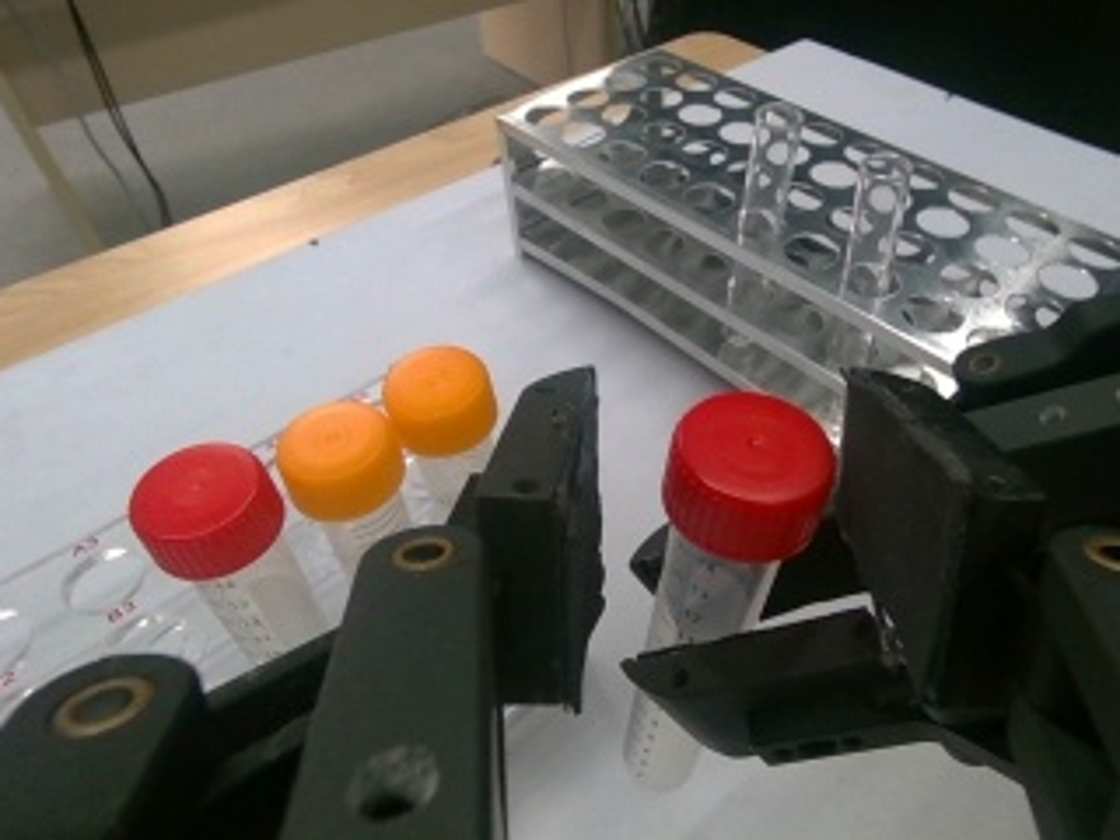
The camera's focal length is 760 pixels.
If the orange cap @ (435, 393) were nudged slightly to the right from the camera's view, would the orange cap @ (435, 393) and the red cap @ (750, 470) end up closer together or further apart?
closer together

Does the red cap @ (750, 470) fall short of being as far from the camera as the orange cap @ (435, 393)?
yes

Which side of the frame, left or right, would you cut away to lose the red cap @ (750, 470) while keeping the orange cap @ (435, 393)?
right

